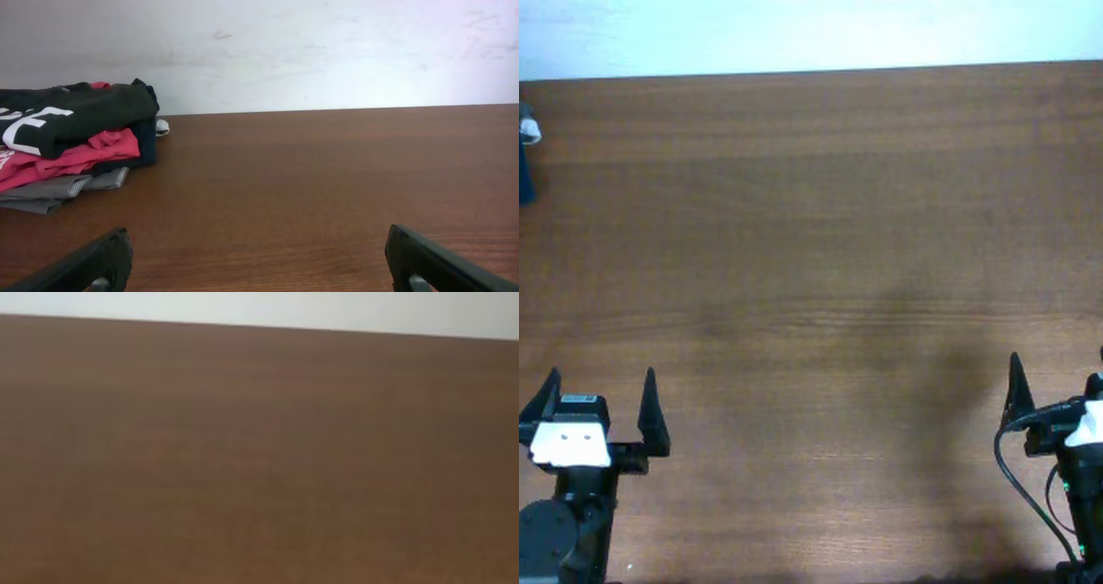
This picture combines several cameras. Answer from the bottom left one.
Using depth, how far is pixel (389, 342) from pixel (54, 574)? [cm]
roughly 39.7 cm
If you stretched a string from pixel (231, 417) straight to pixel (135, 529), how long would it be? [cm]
My estimate is 14.1 cm.
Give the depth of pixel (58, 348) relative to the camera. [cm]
Approximately 57.0 cm.
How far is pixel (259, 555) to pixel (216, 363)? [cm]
Estimated: 24.8 cm.
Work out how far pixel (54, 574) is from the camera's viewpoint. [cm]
Looks like 33.3 cm.
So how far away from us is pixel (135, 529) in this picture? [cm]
Looks like 36.4 cm.
